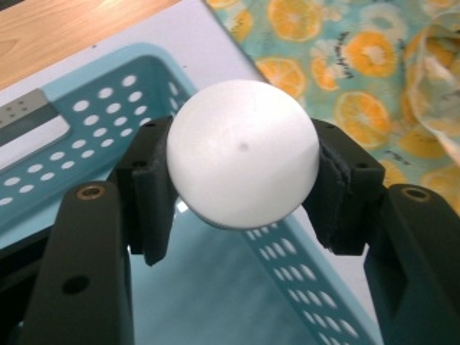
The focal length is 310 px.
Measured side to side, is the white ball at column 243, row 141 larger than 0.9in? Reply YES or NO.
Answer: YES
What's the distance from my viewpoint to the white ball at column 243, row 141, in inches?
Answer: 3.5
